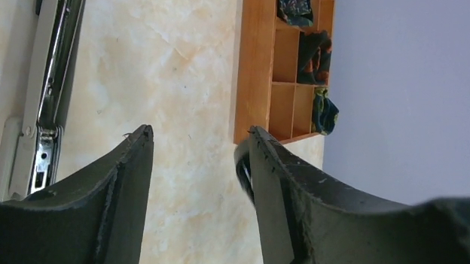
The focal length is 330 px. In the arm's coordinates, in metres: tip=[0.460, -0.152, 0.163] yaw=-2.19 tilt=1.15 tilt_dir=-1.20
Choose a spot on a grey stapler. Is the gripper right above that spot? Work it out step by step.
Grey stapler: at (32, 132)
Where the gripper would land: (68, 119)
Offset right in the picture ≈ -0.024 m
Offset up in the picture ≈ -0.007 m
Picture right, in the arm's axes = (cos(yaw), sin(yaw)) = (cos(-2.19), sin(-2.19)) = (-0.580, -0.814)
Picture up, in the arm's axes = (-sin(yaw), cos(yaw)) = (0.814, -0.580)
Move = offset right × picture right + offset up × picture up = -0.024 × (-0.580, -0.814) + (-0.007) × (0.814, -0.580) = (0.008, 0.024) m
New position = tip + move = (0.460, -0.152) + (0.008, 0.024) = (0.468, -0.128) m
Distance to move = √(0.008² + 0.024²) = 0.025 m
Lined up (within 0.02 m)? 0.025 ≥ 0.02, so no
